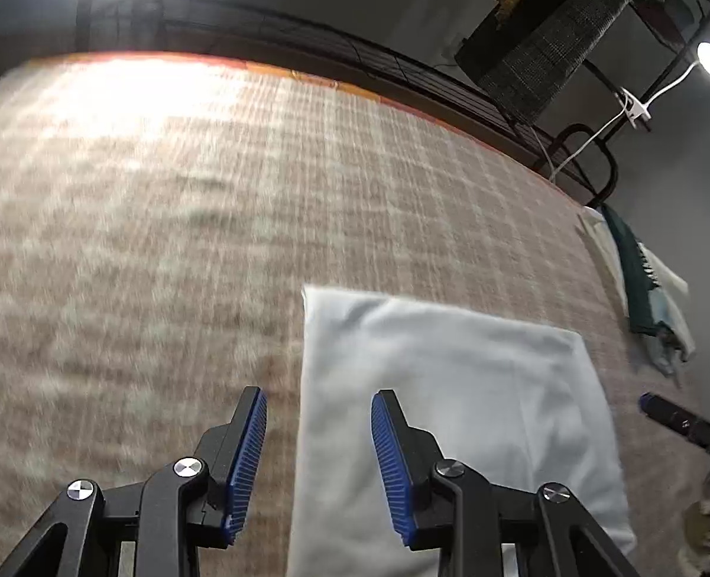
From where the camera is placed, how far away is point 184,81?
0.28m

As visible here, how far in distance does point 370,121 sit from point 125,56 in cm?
29.5

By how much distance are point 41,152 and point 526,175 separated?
22.13 inches

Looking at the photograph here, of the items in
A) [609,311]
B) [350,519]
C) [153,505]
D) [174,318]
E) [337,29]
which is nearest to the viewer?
[153,505]

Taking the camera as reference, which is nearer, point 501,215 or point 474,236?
point 474,236

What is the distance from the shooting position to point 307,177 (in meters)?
0.26

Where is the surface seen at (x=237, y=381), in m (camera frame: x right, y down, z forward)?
(-0.056, 0.044, 0.163)

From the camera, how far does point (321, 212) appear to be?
0.25 m

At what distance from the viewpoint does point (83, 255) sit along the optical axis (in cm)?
16.2

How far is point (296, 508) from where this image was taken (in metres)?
0.14

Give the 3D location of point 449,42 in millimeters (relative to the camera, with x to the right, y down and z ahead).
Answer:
(391, -948, 1136)

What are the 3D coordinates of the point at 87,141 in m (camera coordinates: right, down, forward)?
(-0.201, -0.118, 0.206)

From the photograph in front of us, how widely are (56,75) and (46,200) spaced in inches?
8.76

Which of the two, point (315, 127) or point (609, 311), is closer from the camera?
point (315, 127)

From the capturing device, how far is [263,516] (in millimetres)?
134

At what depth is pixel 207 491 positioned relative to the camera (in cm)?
7.0

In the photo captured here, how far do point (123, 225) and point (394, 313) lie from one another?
0.564 feet

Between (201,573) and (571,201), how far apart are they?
644mm

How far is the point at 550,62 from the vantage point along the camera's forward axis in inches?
21.21

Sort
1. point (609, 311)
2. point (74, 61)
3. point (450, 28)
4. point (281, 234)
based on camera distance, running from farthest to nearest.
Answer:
point (450, 28)
point (609, 311)
point (74, 61)
point (281, 234)

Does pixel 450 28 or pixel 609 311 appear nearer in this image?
pixel 609 311

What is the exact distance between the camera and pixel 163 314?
165 millimetres

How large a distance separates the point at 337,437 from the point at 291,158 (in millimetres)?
206
